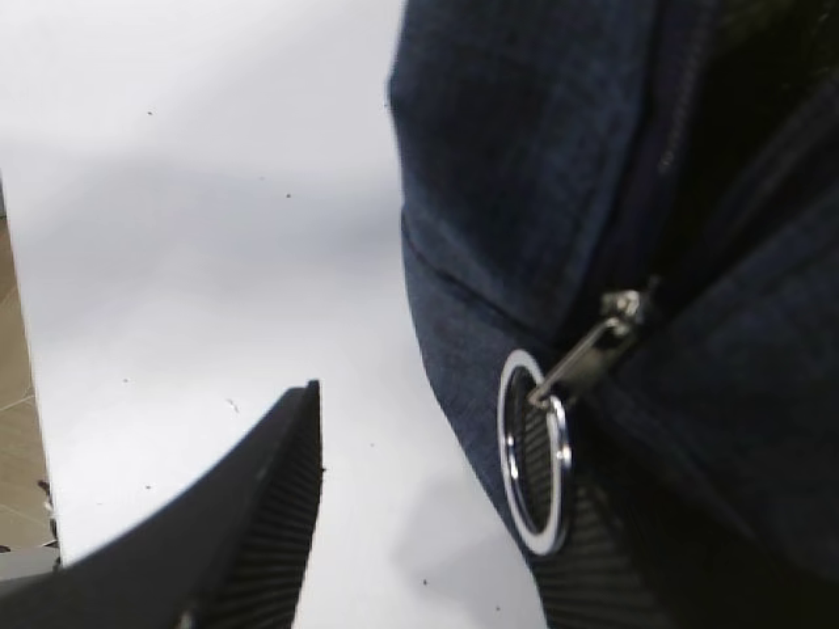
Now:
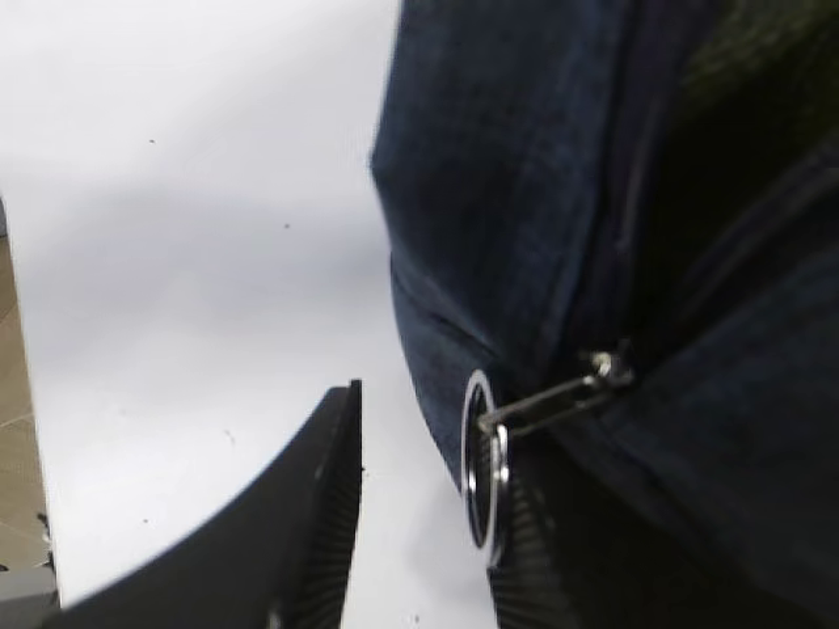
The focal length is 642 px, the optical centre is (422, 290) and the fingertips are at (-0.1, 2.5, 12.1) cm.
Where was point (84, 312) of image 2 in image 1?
[82, 285]
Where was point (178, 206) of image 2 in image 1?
[177, 177]
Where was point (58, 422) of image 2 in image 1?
[57, 391]
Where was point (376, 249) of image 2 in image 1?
[385, 213]
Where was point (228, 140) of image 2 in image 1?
[228, 110]
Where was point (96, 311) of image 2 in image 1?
[94, 284]
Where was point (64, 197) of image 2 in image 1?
[61, 172]
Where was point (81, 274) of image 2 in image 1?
[79, 249]
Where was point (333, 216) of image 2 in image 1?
[338, 184]
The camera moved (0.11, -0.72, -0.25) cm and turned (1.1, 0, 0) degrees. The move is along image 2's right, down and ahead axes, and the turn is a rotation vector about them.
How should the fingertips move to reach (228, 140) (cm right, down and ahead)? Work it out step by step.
Same point in image 1: (228, 110)
Lens distortion: small
Without the rotation = (228, 110) rotated by (-1.1, 0, 0) degrees = (229, 123)
Parallax in y = 123 − 140 = -17 px
Pixels from centre = 123 − 290 = -167 px
Depth = (focal length × move down − pixels from centre × move ahead) / parallax = (642 × (-0.72) − (-167) × (-0.25)) / (-17) = (-462.24 − 41.75) / (-17) = -503.99 / (-17) = 29.6 cm
Right of the camera = (x − centre x) × depth / focal length = (228 − 422) × 29.6 / 642 = -8.9 cm
Down from the camera = (y − centre y) × depth / focal length = (140 − 290) × 29.6 / 642 = -6.9 cm
Offset = (right, down, depth) − fingertips = (-8.9, -6.9, 29.6) − (-0.1, 2.5, 12.1) = (-8.8, -9.4, 17.5) cm
Between the fingers? no
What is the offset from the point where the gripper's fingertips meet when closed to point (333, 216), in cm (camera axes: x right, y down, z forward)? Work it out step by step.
Same point in image 1: (338, 184)
Lens distortion: small
Without the rotation = (338, 184) rotated by (-1.1, 0, 0) degrees = (338, 197)
Parallax in y = 197 − 216 = -19 px
Pixels from centre = 197 − 290 = -93 px
Depth = (focal length × move down − pixels from centre × move ahead) / parallax = (642 × (-0.72) − (-93) × (-0.25)) / (-19) = (-462.24 − 23.25) / (-19) = -485.49 / (-19) = 25.6 cm
Right of the camera = (x − centre x) × depth / focal length = (333 − 422) × 25.6 / 642 = -3.5 cm
Down from the camera = (y − centre y) × depth / focal length = (216 − 290) × 25.6 / 642 = -3.0 cm
Offset = (right, down, depth) − fingertips = (-3.5, -3.0, 25.6) − (-0.1, 2.5, 12.1) = (-3.4, -5.5, 13.5) cm
Between the fingers? no
